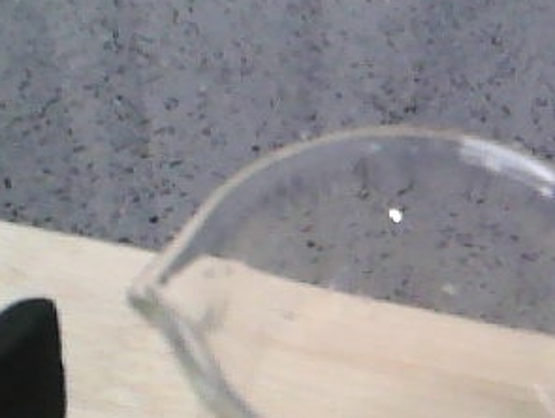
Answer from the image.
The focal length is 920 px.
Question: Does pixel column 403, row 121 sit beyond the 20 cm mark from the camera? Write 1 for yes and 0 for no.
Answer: 1

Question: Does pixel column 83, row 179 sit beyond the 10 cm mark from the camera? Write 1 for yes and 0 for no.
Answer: 1

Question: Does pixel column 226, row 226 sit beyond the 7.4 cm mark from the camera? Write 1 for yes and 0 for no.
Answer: 1

